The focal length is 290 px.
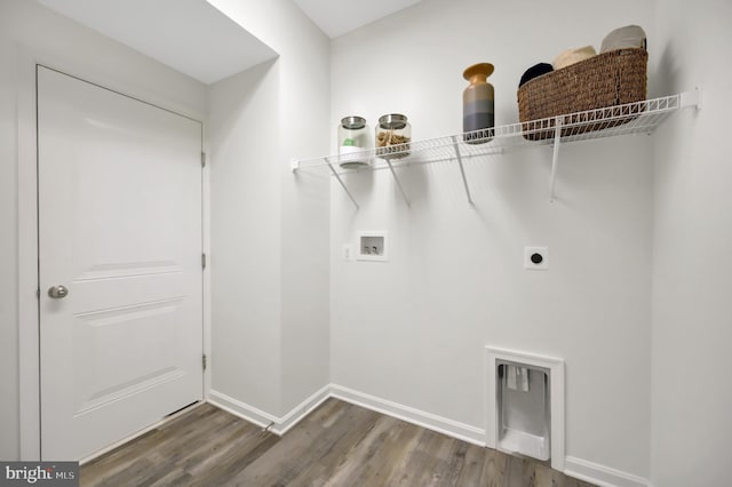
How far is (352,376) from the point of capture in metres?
2.07

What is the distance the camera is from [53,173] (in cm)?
141

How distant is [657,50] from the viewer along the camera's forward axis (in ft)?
4.04

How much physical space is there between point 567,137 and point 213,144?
2129mm

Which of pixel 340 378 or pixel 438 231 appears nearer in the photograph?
pixel 438 231

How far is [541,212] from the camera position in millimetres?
1475

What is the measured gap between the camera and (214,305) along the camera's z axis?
208cm

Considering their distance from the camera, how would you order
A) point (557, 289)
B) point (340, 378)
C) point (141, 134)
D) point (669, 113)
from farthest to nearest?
1. point (340, 378)
2. point (141, 134)
3. point (557, 289)
4. point (669, 113)

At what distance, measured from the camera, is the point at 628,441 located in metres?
1.32

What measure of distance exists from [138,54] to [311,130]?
3.45 ft

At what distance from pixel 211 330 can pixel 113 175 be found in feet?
3.75

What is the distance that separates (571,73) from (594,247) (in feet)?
2.50

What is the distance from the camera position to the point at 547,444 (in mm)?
1523

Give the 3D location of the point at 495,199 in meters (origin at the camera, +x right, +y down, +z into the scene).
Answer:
(0.70, -0.24, 1.58)

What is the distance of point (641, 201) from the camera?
1.29 meters

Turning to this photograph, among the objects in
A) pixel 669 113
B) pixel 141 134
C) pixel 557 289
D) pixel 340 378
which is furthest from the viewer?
pixel 340 378

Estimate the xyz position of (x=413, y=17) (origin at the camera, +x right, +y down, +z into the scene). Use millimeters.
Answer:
(293, -1394, 1818)

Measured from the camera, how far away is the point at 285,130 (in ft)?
5.87

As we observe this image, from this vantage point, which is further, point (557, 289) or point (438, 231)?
point (438, 231)

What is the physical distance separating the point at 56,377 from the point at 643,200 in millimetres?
2829

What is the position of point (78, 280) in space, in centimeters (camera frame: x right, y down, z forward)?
(-145, 19, 149)

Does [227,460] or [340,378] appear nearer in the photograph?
[227,460]

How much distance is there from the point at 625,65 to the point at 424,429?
6.47 feet
